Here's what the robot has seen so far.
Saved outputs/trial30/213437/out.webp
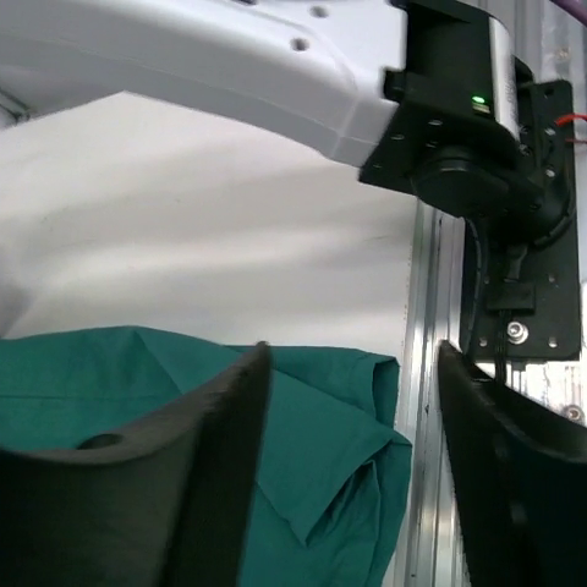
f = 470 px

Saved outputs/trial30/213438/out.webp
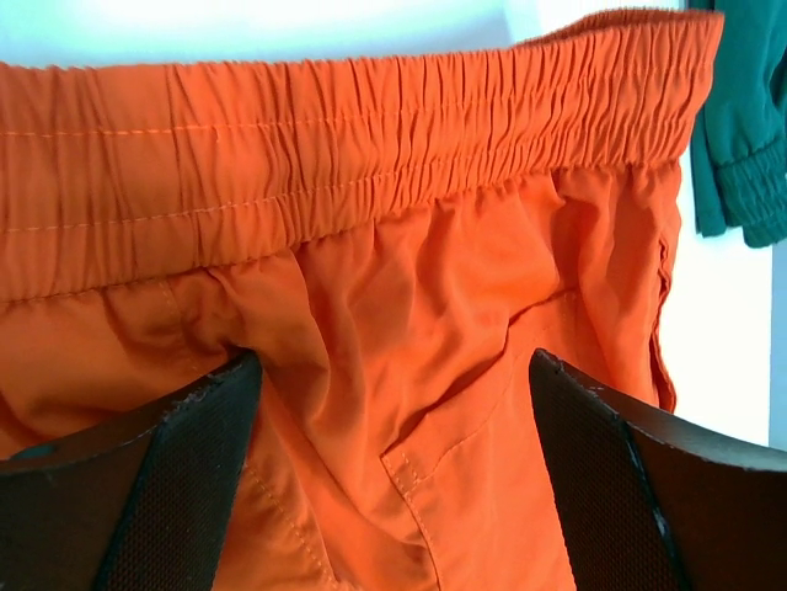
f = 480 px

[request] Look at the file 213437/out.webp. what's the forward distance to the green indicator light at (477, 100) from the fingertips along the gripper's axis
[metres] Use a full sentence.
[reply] Along where the gripper points, the separation between its tips and the green indicator light at (477, 100) is 0.102 meters.
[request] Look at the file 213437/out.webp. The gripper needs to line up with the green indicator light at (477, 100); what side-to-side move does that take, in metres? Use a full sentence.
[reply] In the left-right direction, the green indicator light at (477, 100) is displaced from the claw by 0.052 meters to the right.
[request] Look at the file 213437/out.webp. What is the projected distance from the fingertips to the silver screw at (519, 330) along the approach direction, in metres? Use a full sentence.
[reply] Along the tool axis, the silver screw at (519, 330) sits beyond the tool tip by 0.078 meters.
